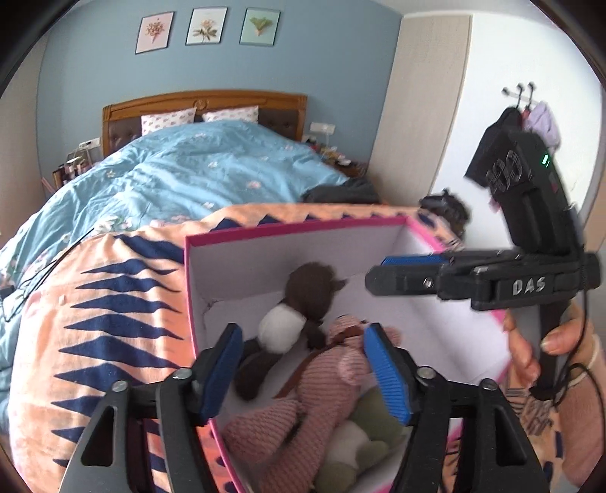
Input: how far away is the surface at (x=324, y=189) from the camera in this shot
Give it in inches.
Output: Roughly 30.6 in
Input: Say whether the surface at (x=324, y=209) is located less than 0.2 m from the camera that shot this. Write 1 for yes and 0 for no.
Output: 0
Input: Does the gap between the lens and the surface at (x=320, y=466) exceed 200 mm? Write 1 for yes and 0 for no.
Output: 0
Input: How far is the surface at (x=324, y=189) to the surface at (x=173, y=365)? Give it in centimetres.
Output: Roughly 71.8 cm
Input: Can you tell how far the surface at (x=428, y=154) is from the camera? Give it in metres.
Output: Roughly 1.582 m
